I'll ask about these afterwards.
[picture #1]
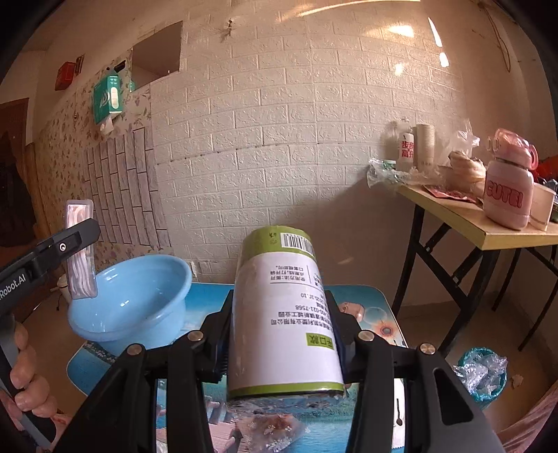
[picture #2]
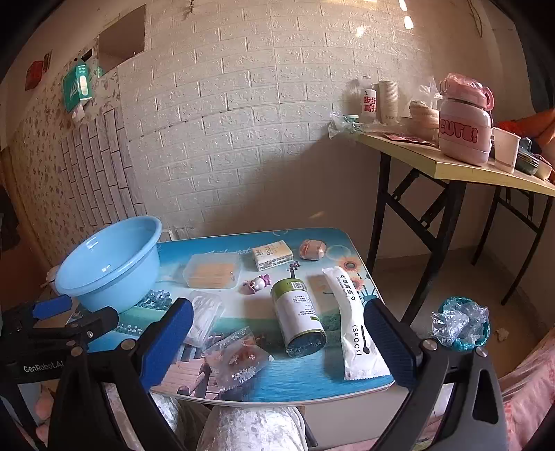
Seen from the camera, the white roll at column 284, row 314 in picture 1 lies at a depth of 7.4 cm.
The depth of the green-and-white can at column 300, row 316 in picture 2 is 21.4 cm.
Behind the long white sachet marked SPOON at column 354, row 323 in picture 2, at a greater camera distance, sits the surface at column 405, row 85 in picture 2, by 35.2 cm.
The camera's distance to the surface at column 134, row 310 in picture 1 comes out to 36.2 cm.
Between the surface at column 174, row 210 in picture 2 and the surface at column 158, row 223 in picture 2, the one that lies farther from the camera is the surface at column 174, row 210 in picture 2.
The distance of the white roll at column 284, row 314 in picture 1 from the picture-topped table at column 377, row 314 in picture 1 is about 33.9 cm.
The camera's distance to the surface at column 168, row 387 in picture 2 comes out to 17.9 cm.
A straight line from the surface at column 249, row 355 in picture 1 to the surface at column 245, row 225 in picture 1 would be 81.1 cm long.
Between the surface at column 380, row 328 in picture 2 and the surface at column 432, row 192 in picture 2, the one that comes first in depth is the surface at column 380, row 328 in picture 2.
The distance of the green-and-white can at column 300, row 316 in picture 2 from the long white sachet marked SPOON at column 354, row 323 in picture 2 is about 6.9 cm.
